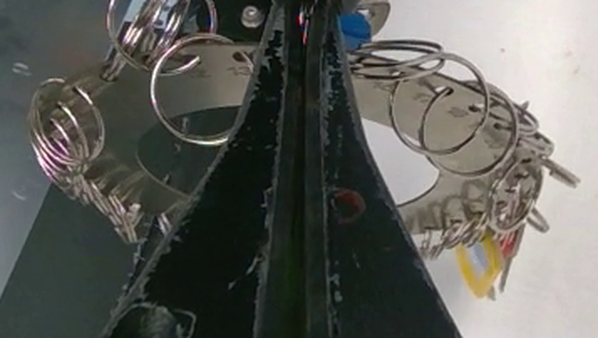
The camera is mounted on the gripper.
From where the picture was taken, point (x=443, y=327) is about three inches away.
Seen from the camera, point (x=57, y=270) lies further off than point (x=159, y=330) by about thirteen inches.
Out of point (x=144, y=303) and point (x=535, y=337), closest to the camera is point (x=144, y=303).
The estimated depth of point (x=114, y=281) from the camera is sixteen inches.
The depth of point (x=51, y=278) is sixteen inches.
